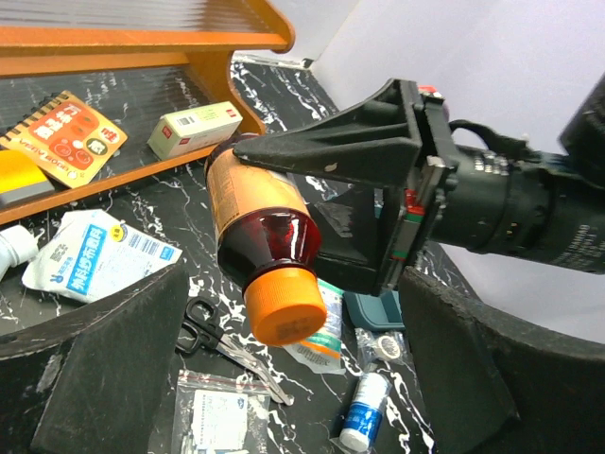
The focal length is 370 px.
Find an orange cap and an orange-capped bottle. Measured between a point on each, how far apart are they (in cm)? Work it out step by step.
Orange cap: pixel (285, 302), depth ≈ 12.0 cm
Orange-capped bottle: pixel (267, 234), depth ≈ 13.6 cm
Offset in the image plane ≈ 2.3 cm
Depth offset = 13.6 - 12.0 = 1.6 cm
Distance = sqrt(offset in the image plane^2 + depth offset^2) = sqrt(2.3^2 + 1.6^2) = 2.8 cm
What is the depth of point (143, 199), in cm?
41.6
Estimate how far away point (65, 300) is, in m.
0.316
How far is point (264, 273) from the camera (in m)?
0.129
